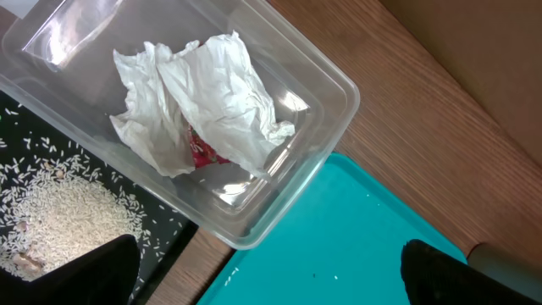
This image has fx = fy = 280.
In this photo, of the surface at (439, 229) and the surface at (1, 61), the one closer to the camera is the surface at (1, 61).
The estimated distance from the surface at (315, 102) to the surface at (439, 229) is 26 cm.
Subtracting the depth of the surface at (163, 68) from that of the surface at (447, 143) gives 16 cm.
